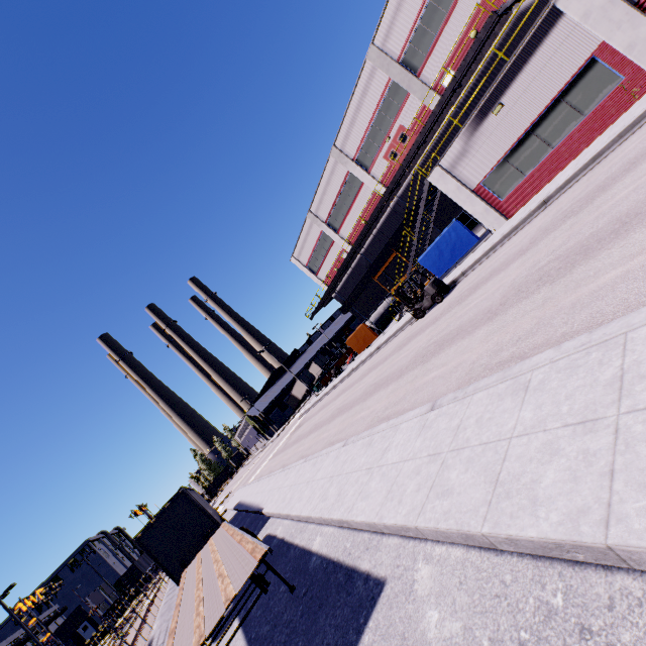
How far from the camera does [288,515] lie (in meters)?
10.8

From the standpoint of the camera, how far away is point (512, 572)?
330 cm

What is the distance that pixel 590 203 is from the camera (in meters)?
8.95

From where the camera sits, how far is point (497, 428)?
445cm

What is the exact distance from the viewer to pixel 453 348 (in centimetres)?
970

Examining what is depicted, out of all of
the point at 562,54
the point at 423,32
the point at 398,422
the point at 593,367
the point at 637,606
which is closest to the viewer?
the point at 637,606

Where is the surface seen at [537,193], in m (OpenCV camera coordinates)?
(10.75, -6.50, 16.19)

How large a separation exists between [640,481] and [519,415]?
182 cm

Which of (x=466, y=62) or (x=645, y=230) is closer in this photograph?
(x=645, y=230)

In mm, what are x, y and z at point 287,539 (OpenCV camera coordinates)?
(-1151, 6954, 10375)

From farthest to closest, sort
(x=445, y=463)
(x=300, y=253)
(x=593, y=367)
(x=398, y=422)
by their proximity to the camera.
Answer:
1. (x=300, y=253)
2. (x=398, y=422)
3. (x=445, y=463)
4. (x=593, y=367)

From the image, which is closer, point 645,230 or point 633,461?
point 633,461

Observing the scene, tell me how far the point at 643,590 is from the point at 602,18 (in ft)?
58.3

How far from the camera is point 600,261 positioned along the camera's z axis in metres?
6.07

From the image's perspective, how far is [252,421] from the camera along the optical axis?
237 ft

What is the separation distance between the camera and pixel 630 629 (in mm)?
2273

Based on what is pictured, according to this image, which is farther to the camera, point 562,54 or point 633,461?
point 562,54

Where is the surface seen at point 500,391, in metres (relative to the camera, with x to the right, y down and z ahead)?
(2.80, 1.08, 5.10)

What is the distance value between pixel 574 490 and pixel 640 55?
16978 mm

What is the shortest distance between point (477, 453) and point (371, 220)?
26665 mm

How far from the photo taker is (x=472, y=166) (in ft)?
56.3

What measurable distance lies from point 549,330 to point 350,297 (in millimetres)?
33732

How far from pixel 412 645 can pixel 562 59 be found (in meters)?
19.1
